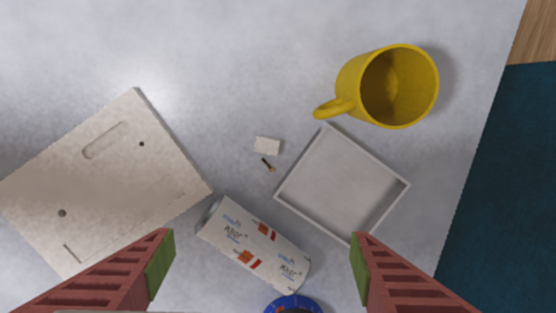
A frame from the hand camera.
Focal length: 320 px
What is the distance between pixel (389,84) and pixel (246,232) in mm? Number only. 228
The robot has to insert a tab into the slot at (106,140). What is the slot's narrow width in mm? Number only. 15
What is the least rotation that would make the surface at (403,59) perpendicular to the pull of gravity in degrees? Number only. 90
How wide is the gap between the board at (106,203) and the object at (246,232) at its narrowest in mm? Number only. 7
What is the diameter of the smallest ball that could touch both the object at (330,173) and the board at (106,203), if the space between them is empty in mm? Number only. 69
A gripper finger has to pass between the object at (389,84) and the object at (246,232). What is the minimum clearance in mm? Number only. 129
